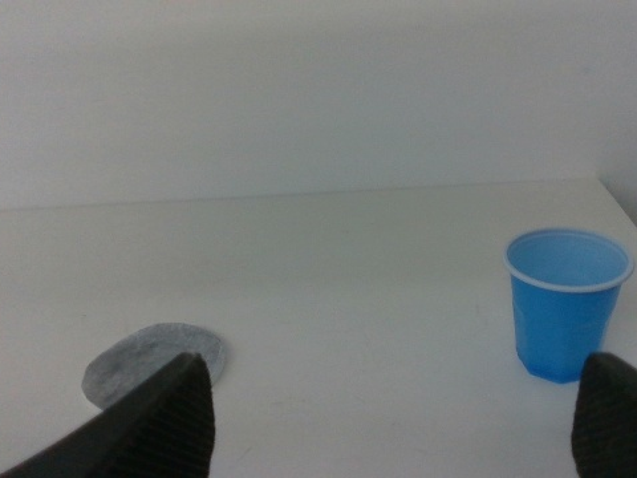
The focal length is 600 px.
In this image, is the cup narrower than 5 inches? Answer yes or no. yes
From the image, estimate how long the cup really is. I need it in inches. I'd guess 3.5 inches.
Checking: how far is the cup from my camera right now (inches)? Close to 14.4 inches.
